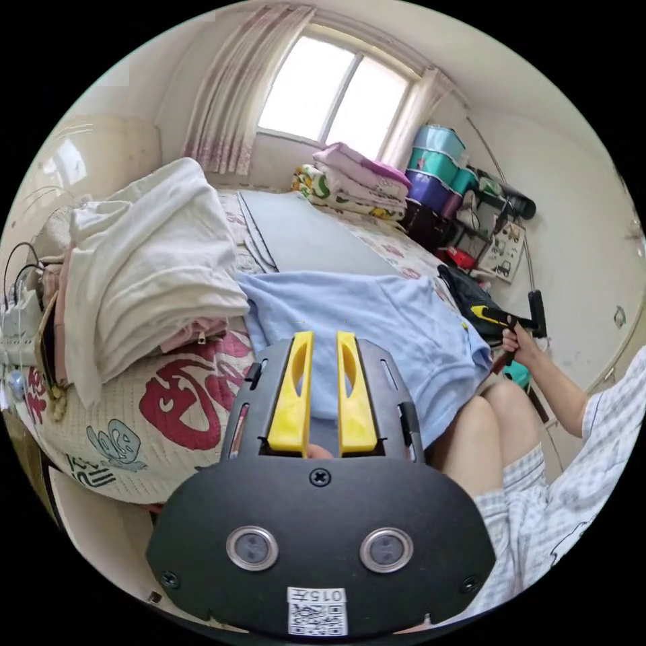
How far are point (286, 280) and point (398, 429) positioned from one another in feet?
1.214

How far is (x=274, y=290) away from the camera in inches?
14.05

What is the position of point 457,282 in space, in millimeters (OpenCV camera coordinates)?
(570, -199, 682)

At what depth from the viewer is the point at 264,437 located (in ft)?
0.201

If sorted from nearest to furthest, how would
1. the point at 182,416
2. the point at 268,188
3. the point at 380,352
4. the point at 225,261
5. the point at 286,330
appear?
the point at 380,352 < the point at 182,416 < the point at 225,261 < the point at 286,330 < the point at 268,188

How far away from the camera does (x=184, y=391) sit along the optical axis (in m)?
0.180

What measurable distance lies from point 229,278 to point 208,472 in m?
0.212

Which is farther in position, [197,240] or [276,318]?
[276,318]

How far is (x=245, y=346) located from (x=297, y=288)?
17.1 centimetres

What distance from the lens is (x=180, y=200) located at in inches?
6.88

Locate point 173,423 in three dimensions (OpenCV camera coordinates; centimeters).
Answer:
(-16.8, 10.5, 15.3)

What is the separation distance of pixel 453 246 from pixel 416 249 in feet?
3.540

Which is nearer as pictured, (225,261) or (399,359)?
(225,261)

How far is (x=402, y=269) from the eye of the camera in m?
0.765

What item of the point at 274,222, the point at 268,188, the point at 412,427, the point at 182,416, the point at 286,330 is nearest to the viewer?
the point at 412,427

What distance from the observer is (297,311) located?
1.111ft

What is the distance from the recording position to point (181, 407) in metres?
0.167

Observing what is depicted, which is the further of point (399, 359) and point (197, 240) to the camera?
point (399, 359)

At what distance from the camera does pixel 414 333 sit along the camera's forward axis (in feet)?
1.287

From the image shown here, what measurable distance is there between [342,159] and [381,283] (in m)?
1.251

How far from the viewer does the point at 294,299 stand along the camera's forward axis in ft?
1.176

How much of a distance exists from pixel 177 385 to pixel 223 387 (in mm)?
58

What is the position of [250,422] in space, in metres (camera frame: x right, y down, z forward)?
(-0.029, 0.037, 0.066)
